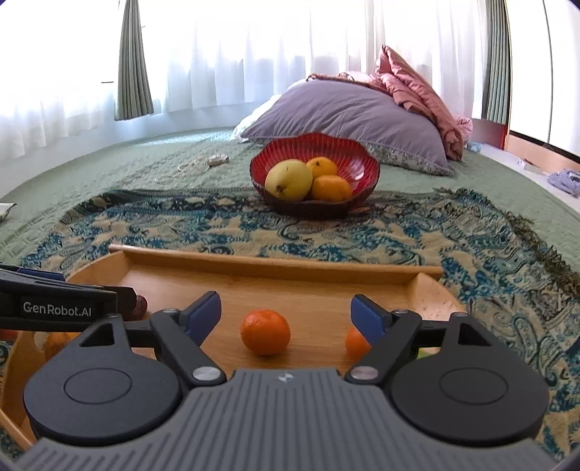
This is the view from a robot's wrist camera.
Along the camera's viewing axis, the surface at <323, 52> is 122.9 cm out.
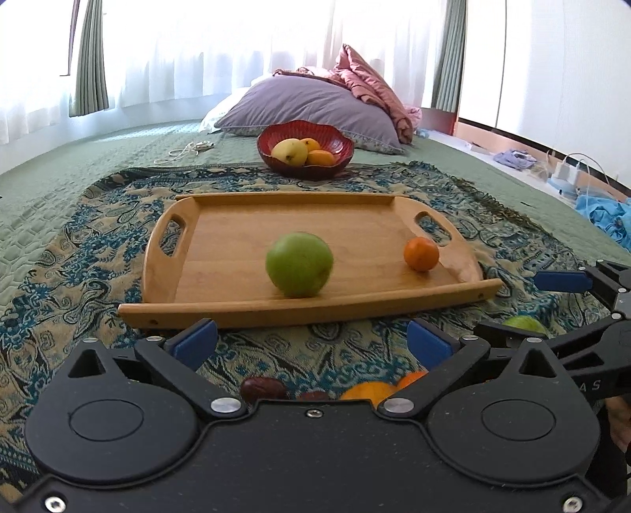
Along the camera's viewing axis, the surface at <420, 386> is 6.6 cm out.
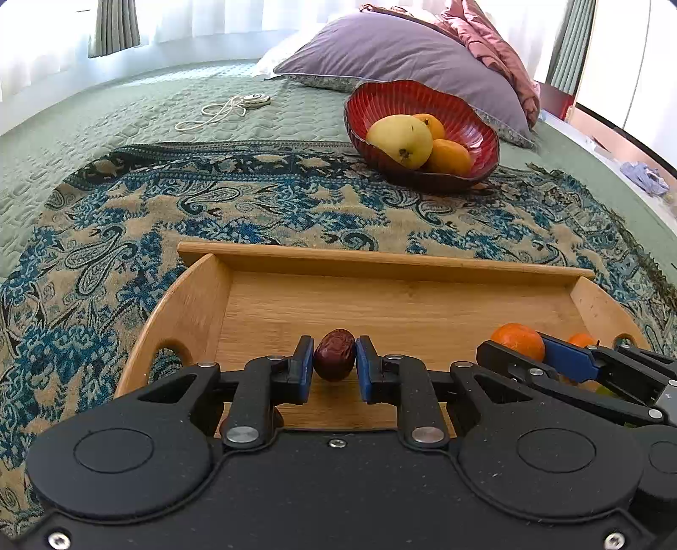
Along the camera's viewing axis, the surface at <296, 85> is 73.9 cm out.
